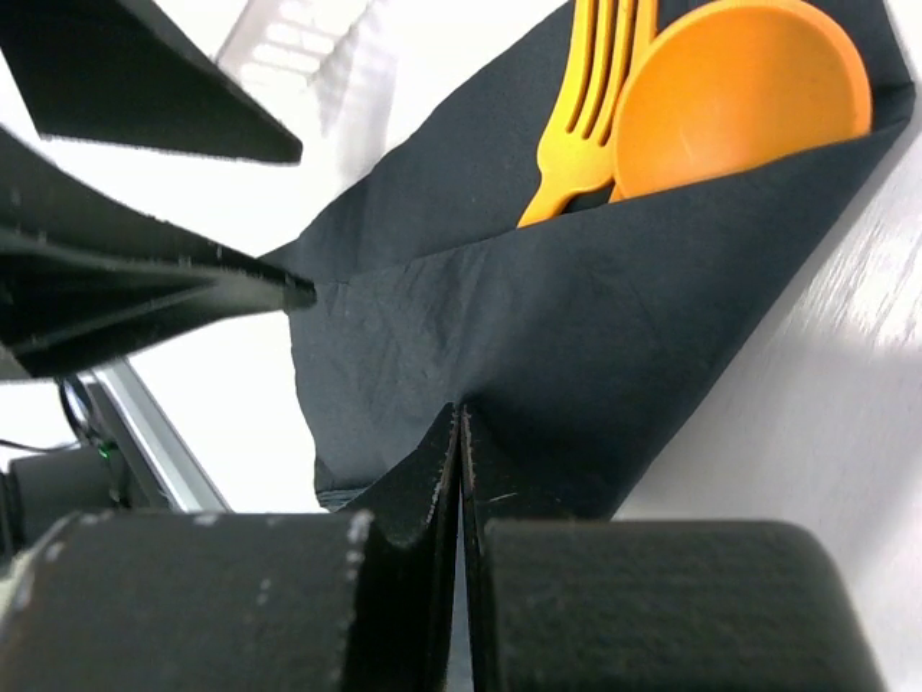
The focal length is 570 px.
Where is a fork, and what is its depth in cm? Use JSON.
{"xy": [574, 157], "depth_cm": 13.8}
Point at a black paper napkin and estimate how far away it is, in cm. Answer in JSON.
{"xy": [587, 327], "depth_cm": 13.8}
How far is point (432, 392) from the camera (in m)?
0.17
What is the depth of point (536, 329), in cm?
14.6
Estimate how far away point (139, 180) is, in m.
0.36
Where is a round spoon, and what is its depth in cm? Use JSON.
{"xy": [751, 82], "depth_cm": 10.2}
